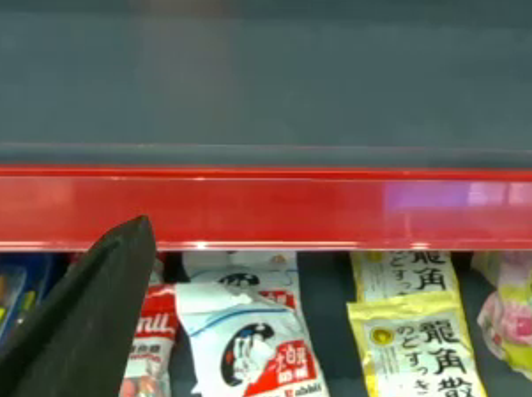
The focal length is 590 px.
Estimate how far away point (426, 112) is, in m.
0.272
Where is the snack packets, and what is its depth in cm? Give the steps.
Position in the image: (426, 378)
Edges: (368, 388), (474, 364)
Apparent size = √((474 − 368)² + (388 − 364)²) = 109 px
True size ≈ 12.0 cm
Distance from the camera = focal length × true size ÷ apparent size = 590 × 12.0 ÷ 109 = 65.0 cm
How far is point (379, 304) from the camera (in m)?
0.671
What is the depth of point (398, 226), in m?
0.267
